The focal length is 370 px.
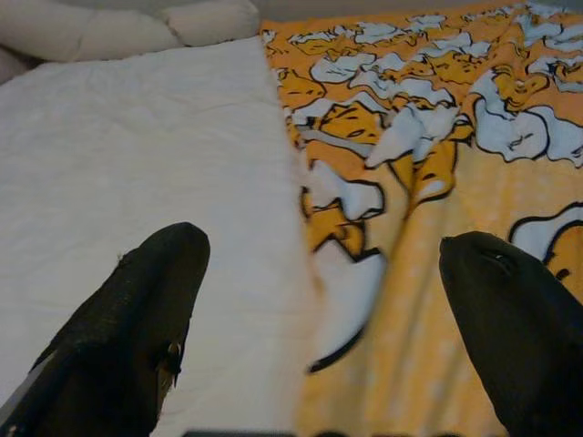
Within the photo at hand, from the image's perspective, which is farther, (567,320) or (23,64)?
(23,64)

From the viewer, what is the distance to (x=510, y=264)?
7.7 cm

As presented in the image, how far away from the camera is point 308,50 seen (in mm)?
891

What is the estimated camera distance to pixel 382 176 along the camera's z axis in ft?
1.288

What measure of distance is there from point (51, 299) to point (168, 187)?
188mm

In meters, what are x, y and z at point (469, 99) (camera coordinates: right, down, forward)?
(0.239, -0.168, 0.511)

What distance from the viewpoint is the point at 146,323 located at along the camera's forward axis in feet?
0.214

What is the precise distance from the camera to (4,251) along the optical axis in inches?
15.83

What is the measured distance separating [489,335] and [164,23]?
124.9 centimetres

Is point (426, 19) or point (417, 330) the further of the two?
point (426, 19)

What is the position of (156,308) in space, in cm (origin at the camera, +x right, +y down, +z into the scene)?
(-2.6, 1.6, 6.9)

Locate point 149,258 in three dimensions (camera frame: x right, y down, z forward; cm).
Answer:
(-3.1, 0.8, 7.8)

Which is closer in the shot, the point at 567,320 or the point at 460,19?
the point at 567,320

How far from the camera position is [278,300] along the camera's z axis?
321 millimetres

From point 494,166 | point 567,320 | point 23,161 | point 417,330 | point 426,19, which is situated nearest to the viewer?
point 567,320

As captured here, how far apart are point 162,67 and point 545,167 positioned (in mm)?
850

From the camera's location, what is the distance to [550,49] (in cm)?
75.4

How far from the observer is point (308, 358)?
28.2 centimetres

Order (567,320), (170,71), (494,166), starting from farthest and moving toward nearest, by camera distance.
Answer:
(170,71), (494,166), (567,320)

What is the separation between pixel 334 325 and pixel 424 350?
0.065m

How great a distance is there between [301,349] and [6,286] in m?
0.299

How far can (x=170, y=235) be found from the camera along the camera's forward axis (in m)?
0.089

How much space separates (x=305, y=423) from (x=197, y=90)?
0.693 m
